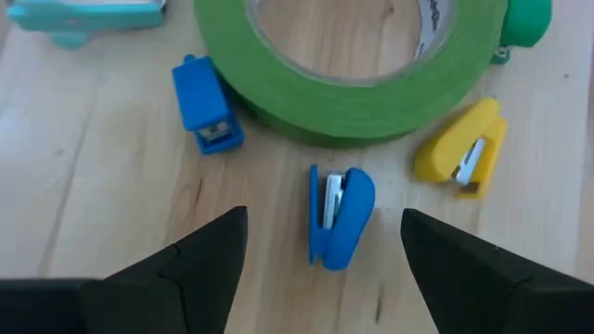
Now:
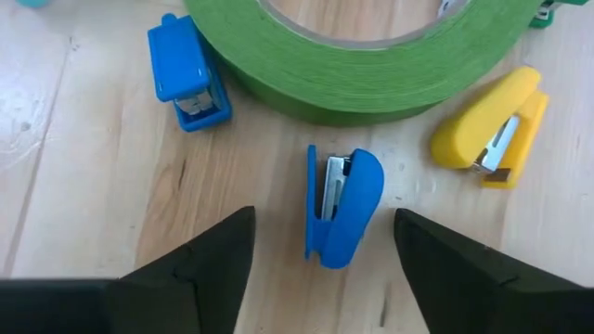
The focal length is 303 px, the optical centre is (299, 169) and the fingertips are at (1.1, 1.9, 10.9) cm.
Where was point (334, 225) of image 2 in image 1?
[335, 232]
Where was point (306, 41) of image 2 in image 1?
[307, 78]
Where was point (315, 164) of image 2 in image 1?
[316, 181]
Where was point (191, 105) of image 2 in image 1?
[209, 132]
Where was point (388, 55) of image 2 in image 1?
[376, 90]
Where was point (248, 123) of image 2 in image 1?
[257, 147]
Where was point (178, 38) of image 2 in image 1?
[199, 76]
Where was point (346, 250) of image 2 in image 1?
[346, 255]
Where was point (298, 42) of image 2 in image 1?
[300, 79]
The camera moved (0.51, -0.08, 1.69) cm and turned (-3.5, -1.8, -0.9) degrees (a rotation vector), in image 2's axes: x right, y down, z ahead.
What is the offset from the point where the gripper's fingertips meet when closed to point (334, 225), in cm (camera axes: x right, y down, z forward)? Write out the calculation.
Same point in image 1: (335, 232)
Lens distortion: small
Corrected for the turn = (335, 232) rotated by (3.5, 1.8, 0.9) degrees = (343, 214)
Parallax in y = 214 - 225 = -11 px
Pixels from centre = 214 - 169 = 45 px
Depth = (focal length · move down - pixels from centre · move ahead) / parallax = (303 · (-0.08) - 45 · 1.69) / (-11) = (-24.24 - 76.05) / (-11) = -100.29 / (-11) = 9.1 cm
Right of the camera = (x - centre x) · depth / focal length = (334 - 299) · 9.1 / 303 = 1.1 cm
Down from the camera = (y - centre y) · depth / focal length = (225 - 169) · 9.1 / 303 = 1.7 cm
From the fingertips = (right, down, depth) - fingertips = (1.1, 1.7, 9.1) - (1.1, 1.9, 10.9) = (0.0, -0.2, -1.8) cm
Would the fingertips close on that exact spot? yes
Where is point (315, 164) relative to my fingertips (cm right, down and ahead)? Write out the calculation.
Same point in image 1: (316, 181)
Lens distortion: small
Corrected for the turn = (316, 181) rotated by (3.5, 1.8, 0.9) degrees = (326, 163)
Parallax in x = 326 - 315 = 11 px
Pixels from centre = 326 - 299 = 27 px
Depth = (focal length · move right - pixels from centre · move ahead) / parallax = (303 · 0.51 - 27 · 1.69) / 11 = (154.53 - 45.63) / 11 = 108.9 / 11 = 9.9 cm
Right of the camera = (x - centre x) · depth / focal length = (315 - 299) · 9.9 / 303 = 0.5 cm
Down from the camera = (y - centre y) · depth / focal length = (164 - 169) · 9.9 / 303 = -0.2 cm
From the fingertips = (right, down, depth) - fingertips = (0.5, -0.2, 9.9) - (1.1, 1.9, 10.9) = (-0.6, -2.1, -1.0) cm
Would the fingertips close on that exact spot? no
